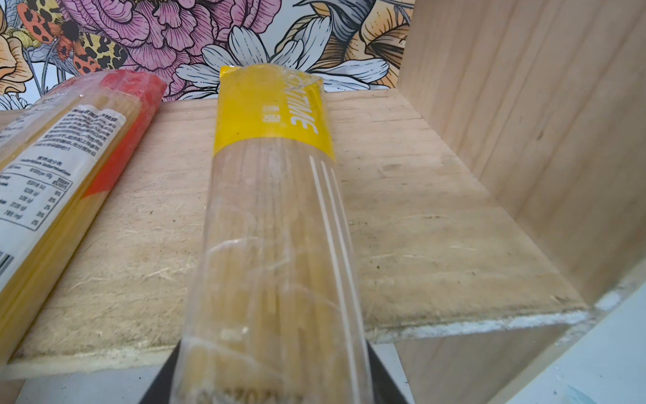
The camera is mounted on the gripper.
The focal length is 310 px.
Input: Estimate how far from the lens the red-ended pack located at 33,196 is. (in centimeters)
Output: Roughly 12.0 cm from the viewpoint.
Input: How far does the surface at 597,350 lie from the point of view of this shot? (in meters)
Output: 0.383 m.
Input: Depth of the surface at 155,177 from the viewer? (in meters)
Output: It's about 0.180 m away.
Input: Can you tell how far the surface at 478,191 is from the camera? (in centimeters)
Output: Somewhere near 19.6 cm.
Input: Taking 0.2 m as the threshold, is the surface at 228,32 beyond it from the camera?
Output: yep
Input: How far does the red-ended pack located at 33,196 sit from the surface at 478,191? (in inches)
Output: Roughly 9.0 in.
